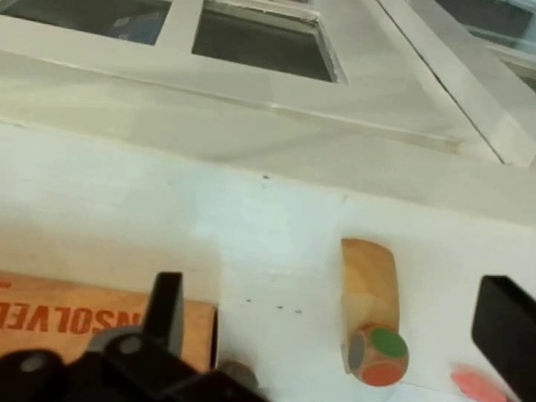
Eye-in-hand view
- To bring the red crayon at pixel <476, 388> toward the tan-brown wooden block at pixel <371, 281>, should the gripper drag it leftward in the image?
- yes
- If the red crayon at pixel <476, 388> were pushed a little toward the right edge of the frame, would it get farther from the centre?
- yes
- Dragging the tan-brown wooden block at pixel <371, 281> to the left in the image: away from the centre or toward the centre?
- toward the centre
